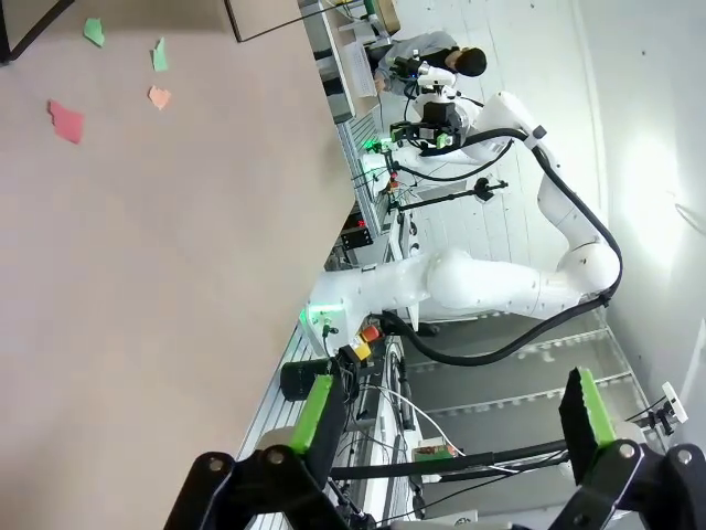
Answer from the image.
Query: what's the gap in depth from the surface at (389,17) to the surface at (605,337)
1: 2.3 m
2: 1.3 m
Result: 2
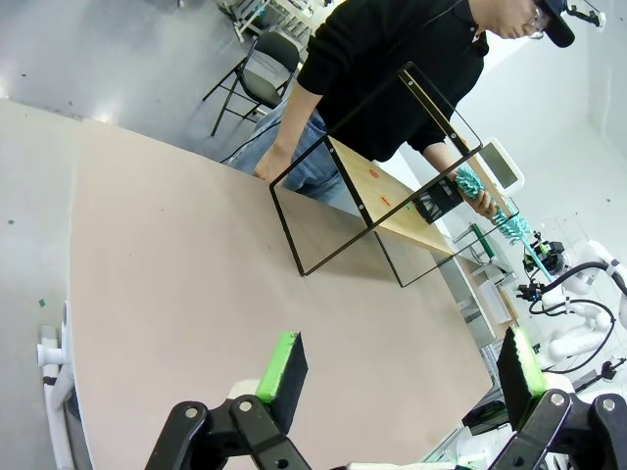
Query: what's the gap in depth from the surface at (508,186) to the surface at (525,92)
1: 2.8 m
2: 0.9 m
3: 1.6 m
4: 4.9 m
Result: 3
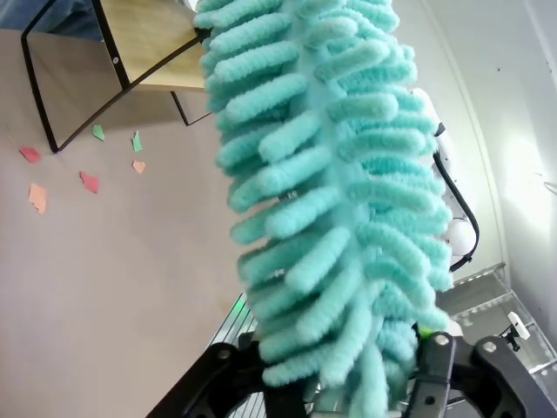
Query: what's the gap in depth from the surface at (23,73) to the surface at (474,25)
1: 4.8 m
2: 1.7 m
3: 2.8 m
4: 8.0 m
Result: 2
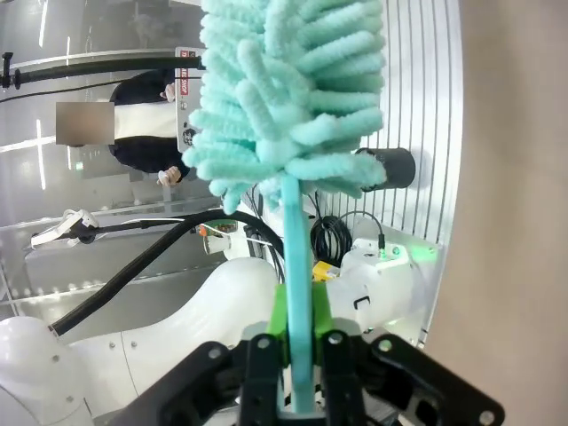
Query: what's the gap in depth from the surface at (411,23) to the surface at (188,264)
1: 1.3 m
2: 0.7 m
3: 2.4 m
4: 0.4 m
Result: 3
